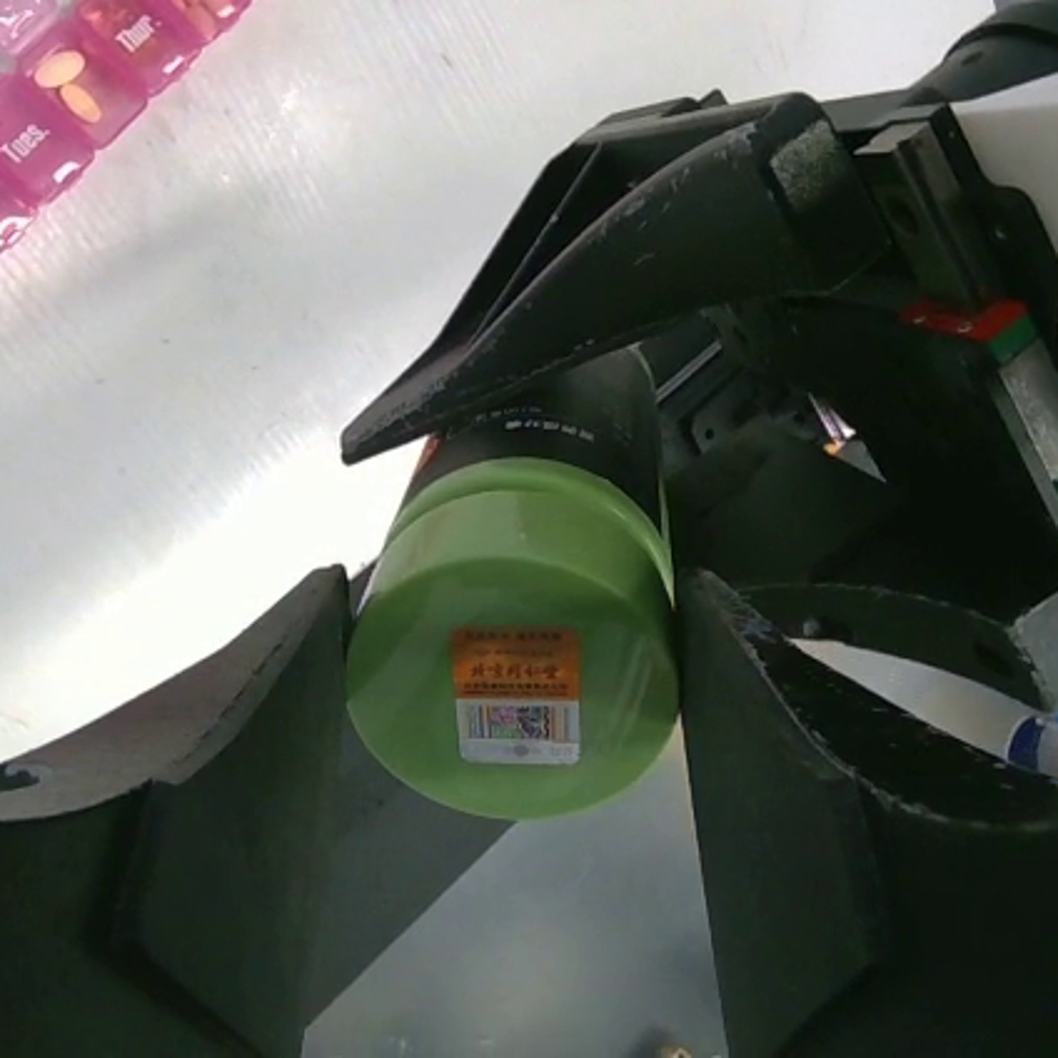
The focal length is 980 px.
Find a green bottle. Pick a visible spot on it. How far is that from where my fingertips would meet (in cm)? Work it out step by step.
Where the fingertips would meet: pixel (516, 587), depth: about 14.9 cm
Green bottle: pixel (512, 669), depth: about 13.8 cm
Forward = object depth - fingertip depth = 13.8 - 14.9 = -1.1 cm
Right of the fingertips: about 0.0 cm
Down from the fingertips: about 1.0 cm
Straight-line distance = sqrt(forward^2 + right^2 + down^2) = sqrt((-1.1)^2 + 0.0^2 + 1.0^2) = 1.5 cm
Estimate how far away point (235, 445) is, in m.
0.411
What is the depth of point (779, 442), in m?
0.212
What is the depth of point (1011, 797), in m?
0.065
